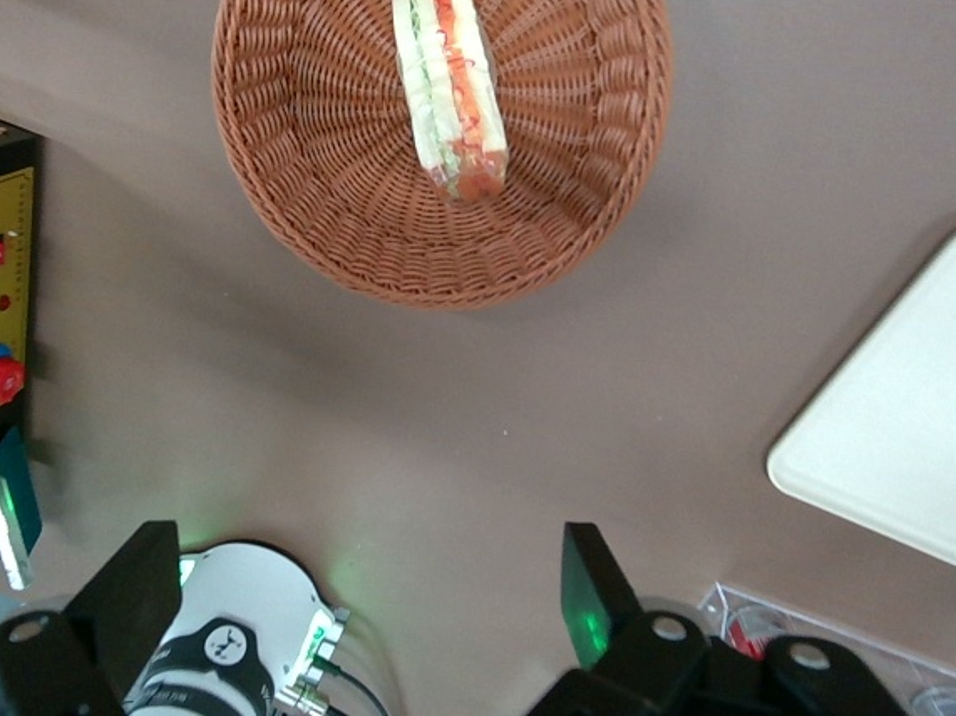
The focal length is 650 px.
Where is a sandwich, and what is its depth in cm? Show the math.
Position in the image: (452, 81)
Edge pixels: (404, 92), (491, 73)
Apparent size = sqrt((491 - 404)^2 + (92 - 73)^2) = 89 px
Physical size ≈ 5.0 cm
Distance from the camera = focal length * physical size / apparent size = 650 * 5.0 / 89 = 36.5 cm
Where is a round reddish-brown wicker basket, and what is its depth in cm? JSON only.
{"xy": [305, 164], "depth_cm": 49.1}
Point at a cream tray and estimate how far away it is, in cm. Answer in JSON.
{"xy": [889, 449], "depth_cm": 53.5}
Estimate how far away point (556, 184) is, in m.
0.470
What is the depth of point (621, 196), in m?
0.426
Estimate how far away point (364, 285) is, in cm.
47.6
